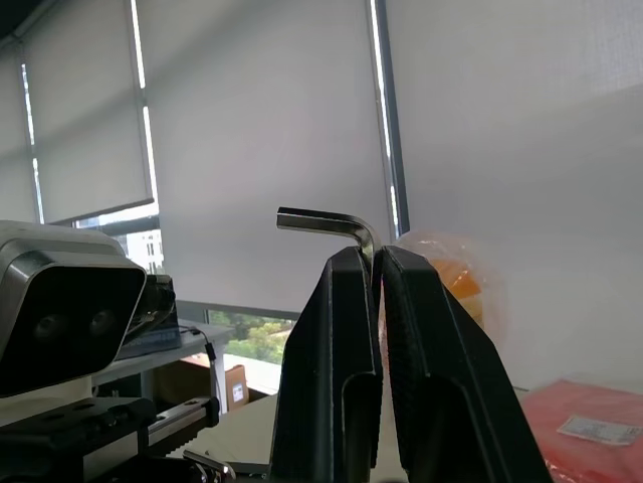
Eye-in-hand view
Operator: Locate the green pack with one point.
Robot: Not in view.
